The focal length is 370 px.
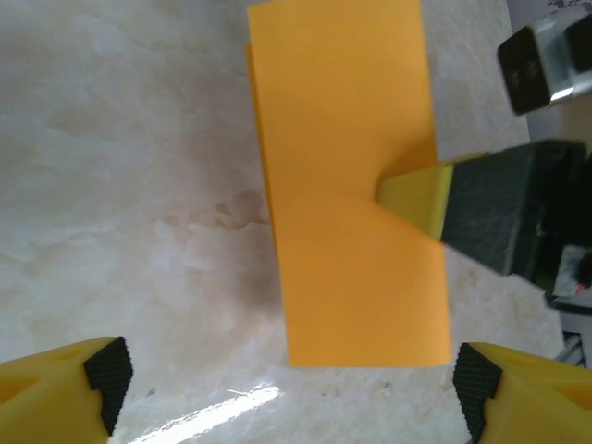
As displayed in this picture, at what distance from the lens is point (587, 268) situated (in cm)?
15.6

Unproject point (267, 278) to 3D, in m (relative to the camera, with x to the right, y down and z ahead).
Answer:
(-0.016, 0.039, 0.268)

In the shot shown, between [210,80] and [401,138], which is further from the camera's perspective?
[210,80]

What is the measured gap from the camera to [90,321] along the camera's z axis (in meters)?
0.196

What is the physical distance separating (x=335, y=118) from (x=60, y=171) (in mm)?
150

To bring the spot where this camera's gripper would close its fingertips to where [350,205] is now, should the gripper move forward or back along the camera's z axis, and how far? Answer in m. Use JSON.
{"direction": "forward", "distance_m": 0.099}

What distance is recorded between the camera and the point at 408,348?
19.3cm

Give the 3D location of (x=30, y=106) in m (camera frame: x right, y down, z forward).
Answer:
(-0.137, -0.063, 0.190)

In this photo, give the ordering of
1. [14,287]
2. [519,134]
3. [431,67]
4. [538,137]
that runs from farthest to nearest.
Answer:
[538,137] → [519,134] → [431,67] → [14,287]

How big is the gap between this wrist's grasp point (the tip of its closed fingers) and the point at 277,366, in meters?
0.185

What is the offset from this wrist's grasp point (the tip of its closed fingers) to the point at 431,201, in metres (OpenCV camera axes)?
(0.064, -0.045, 0.071)

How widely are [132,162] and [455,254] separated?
1.206 ft

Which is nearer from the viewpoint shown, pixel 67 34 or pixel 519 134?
pixel 67 34

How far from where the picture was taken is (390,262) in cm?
19.1

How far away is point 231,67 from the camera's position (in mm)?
270

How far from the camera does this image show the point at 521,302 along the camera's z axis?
1.733 ft

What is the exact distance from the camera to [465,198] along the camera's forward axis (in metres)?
0.161

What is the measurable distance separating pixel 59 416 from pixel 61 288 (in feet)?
0.471

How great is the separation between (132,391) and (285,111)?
17.8 centimetres

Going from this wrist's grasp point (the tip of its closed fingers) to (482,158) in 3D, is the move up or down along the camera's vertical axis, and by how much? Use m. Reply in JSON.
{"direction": "up", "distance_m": 0.063}

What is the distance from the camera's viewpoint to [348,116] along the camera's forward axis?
186 millimetres

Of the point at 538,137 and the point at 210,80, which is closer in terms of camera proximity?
the point at 210,80

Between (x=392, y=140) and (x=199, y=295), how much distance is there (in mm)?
150

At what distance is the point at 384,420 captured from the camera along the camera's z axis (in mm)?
326

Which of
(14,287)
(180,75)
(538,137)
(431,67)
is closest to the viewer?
(14,287)

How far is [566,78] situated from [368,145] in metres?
0.095

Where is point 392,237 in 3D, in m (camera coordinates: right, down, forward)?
(0.053, 0.006, 0.190)
